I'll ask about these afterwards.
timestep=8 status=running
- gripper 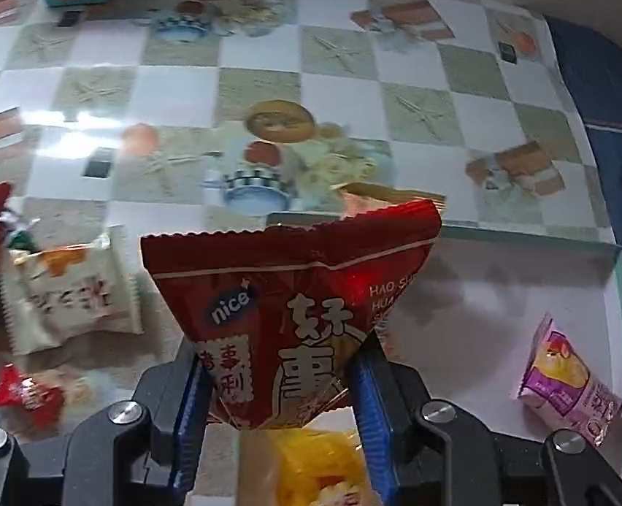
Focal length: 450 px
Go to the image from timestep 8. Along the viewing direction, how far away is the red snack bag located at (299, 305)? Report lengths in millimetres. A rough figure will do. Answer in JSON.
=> {"result_mm": 90}
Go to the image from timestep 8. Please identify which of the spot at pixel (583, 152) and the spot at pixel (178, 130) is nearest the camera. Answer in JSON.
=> {"result": "spot at pixel (178, 130)"}
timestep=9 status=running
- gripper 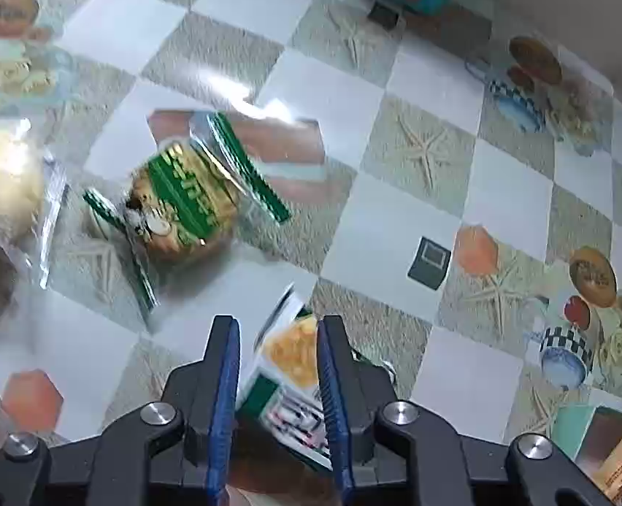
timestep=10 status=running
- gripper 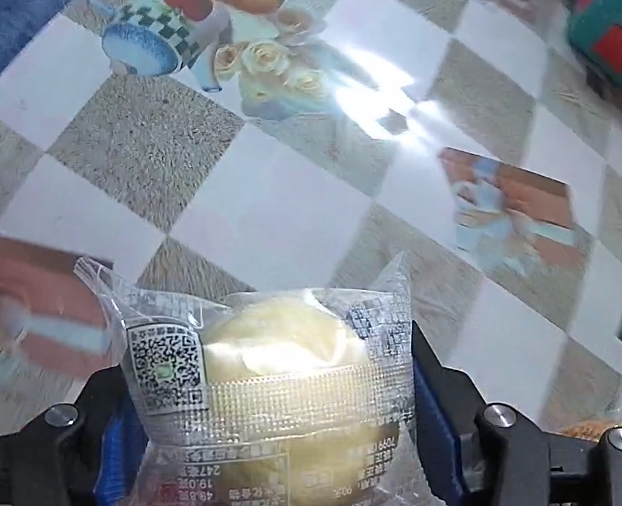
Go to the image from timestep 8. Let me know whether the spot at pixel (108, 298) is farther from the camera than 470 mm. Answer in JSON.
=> {"result": false}
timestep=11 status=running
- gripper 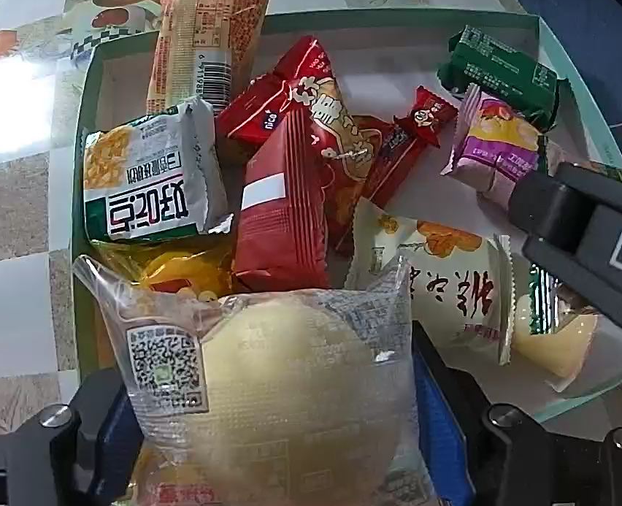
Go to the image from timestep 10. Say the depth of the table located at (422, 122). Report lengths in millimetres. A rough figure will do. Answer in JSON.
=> {"result_mm": 213}
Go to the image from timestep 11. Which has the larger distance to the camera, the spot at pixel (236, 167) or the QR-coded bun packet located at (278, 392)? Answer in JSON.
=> {"result": "spot at pixel (236, 167)"}
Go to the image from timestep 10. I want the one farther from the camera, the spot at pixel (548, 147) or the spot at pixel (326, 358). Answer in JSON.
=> {"result": "spot at pixel (548, 147)"}
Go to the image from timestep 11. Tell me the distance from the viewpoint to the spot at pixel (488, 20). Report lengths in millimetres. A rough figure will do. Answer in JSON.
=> {"result_mm": 246}
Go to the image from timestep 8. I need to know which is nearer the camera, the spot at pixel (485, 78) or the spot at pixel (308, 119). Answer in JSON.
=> {"result": "spot at pixel (308, 119)"}
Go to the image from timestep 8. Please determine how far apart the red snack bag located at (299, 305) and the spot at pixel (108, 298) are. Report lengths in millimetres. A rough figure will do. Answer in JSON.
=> {"result_mm": 181}
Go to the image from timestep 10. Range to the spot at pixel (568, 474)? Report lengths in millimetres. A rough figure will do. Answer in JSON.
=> {"result_mm": 68}
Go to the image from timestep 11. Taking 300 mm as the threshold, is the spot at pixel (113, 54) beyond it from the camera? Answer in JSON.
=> {"result": false}
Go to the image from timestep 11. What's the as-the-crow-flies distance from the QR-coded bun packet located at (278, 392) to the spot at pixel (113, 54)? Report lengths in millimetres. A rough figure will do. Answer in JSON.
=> {"result_mm": 211}
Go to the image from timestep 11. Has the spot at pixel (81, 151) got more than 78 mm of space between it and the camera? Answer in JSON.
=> {"result": true}
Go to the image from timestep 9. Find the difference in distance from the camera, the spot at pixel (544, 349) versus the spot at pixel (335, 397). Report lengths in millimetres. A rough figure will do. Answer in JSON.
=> {"result_mm": 150}
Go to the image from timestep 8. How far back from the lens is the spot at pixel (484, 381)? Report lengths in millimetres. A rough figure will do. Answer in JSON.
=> {"result_mm": 274}
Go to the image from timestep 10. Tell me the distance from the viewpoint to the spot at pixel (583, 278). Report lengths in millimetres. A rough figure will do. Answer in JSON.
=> {"result_mm": 222}
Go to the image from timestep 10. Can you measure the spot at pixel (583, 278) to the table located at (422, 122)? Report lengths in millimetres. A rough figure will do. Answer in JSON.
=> {"result_mm": 128}
